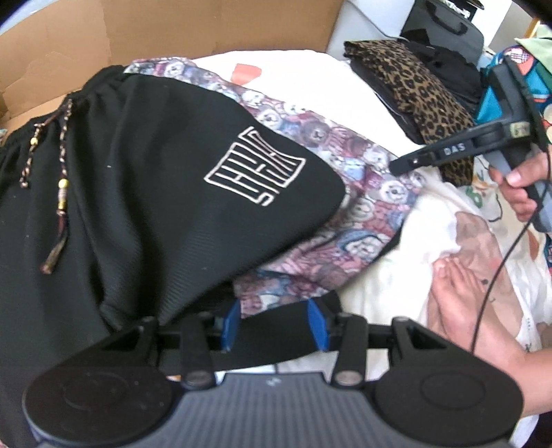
Between the surface at column 489, row 267 and the surface at column 275, row 73, the nearer to the camera turns out to be the surface at column 489, row 267.
Between the bear-patterned cloth near column 348, row 220 and the surface at column 138, row 72, the nearer to the camera turns out to be the bear-patterned cloth near column 348, row 220.
Between the surface at column 166, row 35 and the surface at column 129, row 121, the nearer to the camera turns out to be the surface at column 129, row 121.
Along the camera's viewing axis, the surface at column 223, row 206 is 9.0in out.
Going straight from the bear-patterned cloth near column 348, row 220 to the surface at column 166, row 35 covers 17.9in.
The surface at column 109, row 158 has a depth from the camera of 8.9in.
